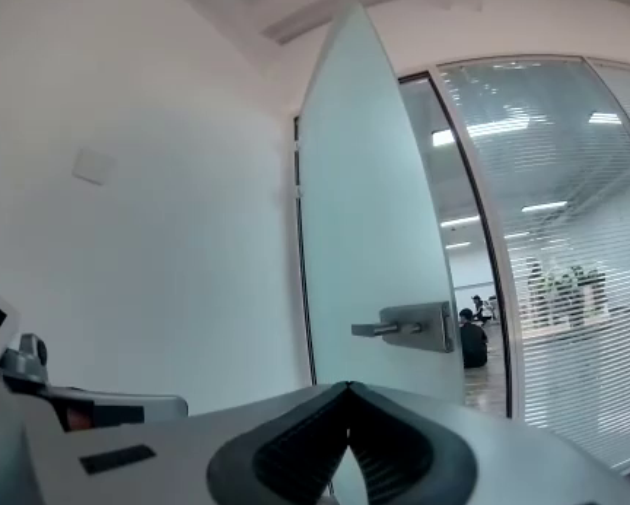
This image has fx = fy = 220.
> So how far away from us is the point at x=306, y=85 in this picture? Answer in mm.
The z-distance from the camera to the point at x=306, y=85 is 1353 mm.
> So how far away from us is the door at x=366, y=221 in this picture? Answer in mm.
The z-distance from the camera to the door at x=366, y=221 is 495 mm.
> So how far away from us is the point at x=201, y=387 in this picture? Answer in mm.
The z-distance from the camera to the point at x=201, y=387 is 578 mm.
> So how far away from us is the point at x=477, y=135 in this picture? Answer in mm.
The z-distance from the camera to the point at x=477, y=135 is 788 mm.
